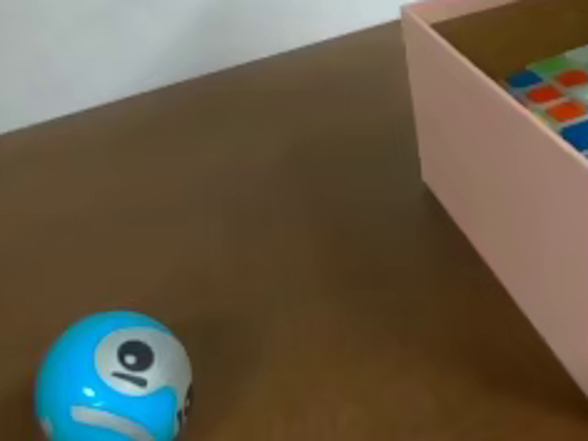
Prompt: Estimate the camera's range to the surface at (340, 155). Round it. Say it as you would aloud.
Response: forty-eight centimetres

Prompt: How far apart, point to point, are the surface at (504, 392) and the surface at (492, 118)? Round it. Say it as you would aloud.
Response: eleven centimetres

Prompt: Tell me the distance from the viewpoint to the surface at (521, 36). Round it. Say it as you would aloud.
Response: forty-one centimetres

Prompt: Estimate the distance from the camera to the surface at (113, 140). Round it. Say it as you would aloud.
Response: fifty-six centimetres

